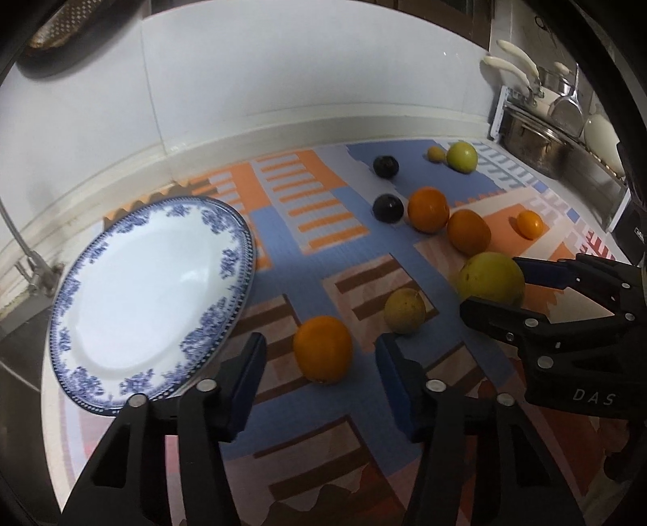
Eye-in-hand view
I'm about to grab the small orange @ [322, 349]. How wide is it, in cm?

3.0 centimetres

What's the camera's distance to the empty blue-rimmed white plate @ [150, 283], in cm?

16.8 centimetres

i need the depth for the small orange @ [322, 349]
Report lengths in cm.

11.5 centimetres

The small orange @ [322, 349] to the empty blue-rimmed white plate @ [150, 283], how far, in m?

0.152 metres

